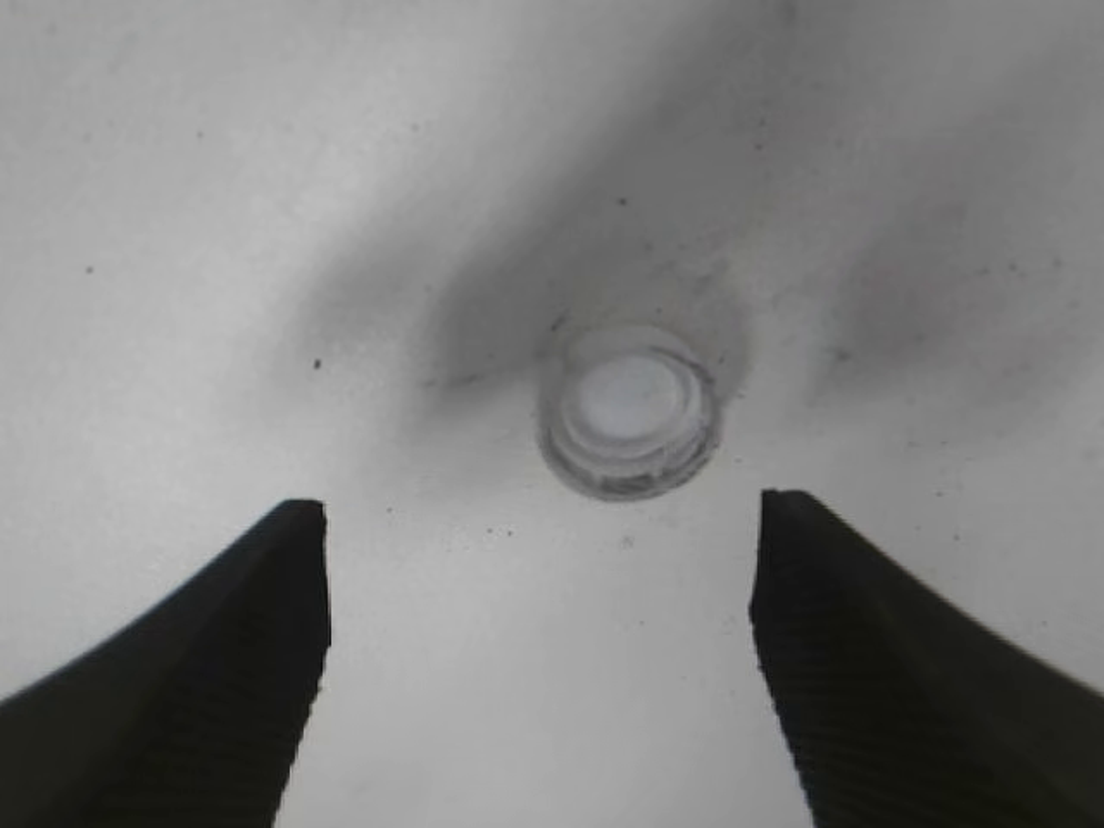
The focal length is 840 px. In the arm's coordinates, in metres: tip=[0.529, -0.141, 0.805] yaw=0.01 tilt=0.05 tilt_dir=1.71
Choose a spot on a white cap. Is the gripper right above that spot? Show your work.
White cap: pixel (630, 413)
Going straight down, the gripper lands at: (546, 465)
Gap right in the image ≈ 0.014 m
Gap up in the image ≈ 0.010 m
Image right, in the arm's axes = (cos(yaw), sin(yaw)) = (cos(0.01), sin(0.01)) = (1.000, 0.010)
Image up, in the arm's axes = (-sin(yaw), cos(yaw)) = (-0.010, 1.000)
Move = gap right × image right + gap up × image up = 0.014 × (1.000, 0.010) + 0.010 × (-0.010, 1.000) = (0.014, 0.010) m
New position = tip + move = (0.529, -0.141) + (0.014, 0.010) = (0.543, -0.131) m
Length of the move = √(0.014² + 0.010²) = 0.017 m
Lined up (within 0.02 m)? 0.017 < 0.02, so yes
